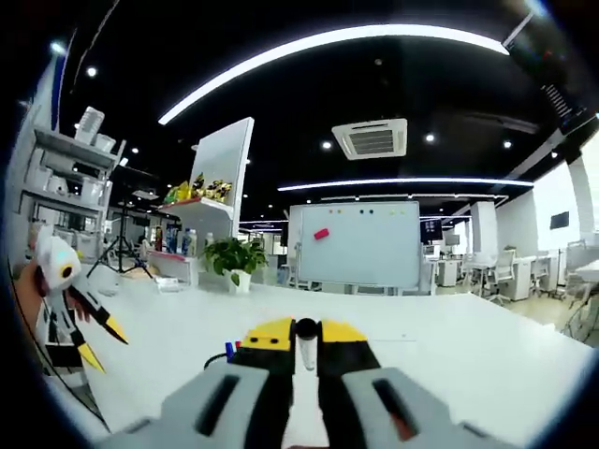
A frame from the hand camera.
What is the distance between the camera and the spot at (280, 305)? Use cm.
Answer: About 81.1 centimeters
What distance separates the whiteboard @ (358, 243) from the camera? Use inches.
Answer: About 53.3 inches
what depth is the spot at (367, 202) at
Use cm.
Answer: About 137.3 centimeters
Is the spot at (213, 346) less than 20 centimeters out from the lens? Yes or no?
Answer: No
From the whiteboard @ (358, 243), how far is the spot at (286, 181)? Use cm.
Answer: About 357.3 centimeters
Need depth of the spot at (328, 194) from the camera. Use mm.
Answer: About 5274 millimeters
